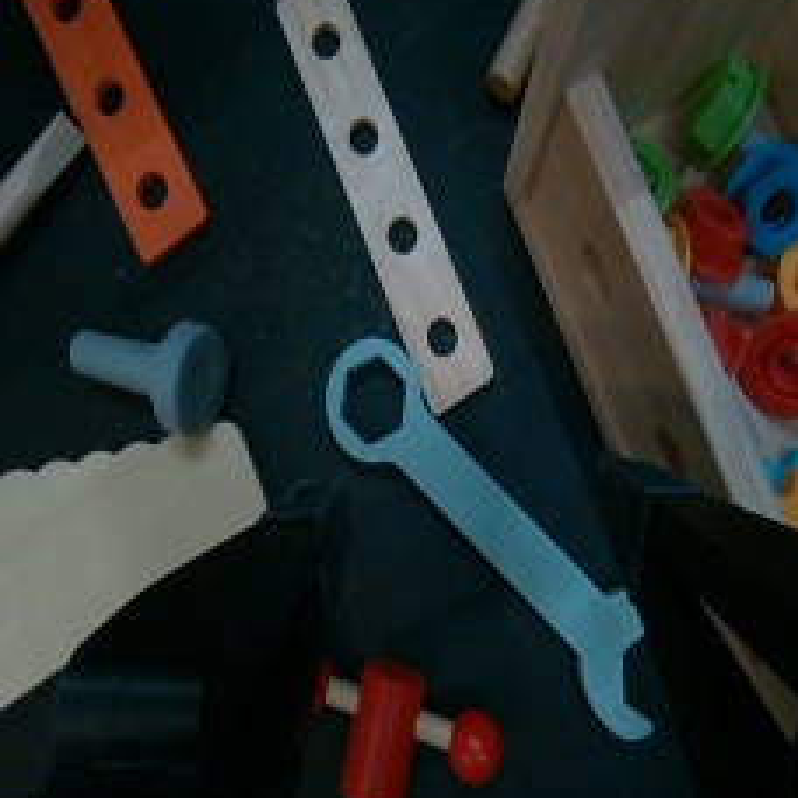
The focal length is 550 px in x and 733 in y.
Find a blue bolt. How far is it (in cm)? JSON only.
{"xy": [148, 372], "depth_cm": 19.3}
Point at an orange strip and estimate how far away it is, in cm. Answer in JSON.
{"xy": [124, 124], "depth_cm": 22.2}
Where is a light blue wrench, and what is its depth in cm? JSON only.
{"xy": [488, 523], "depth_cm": 21.1}
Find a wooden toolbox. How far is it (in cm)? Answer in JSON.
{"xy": [593, 222], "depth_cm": 17.0}
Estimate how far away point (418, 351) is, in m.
0.215
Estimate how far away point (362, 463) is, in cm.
21.5
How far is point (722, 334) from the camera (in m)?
0.183
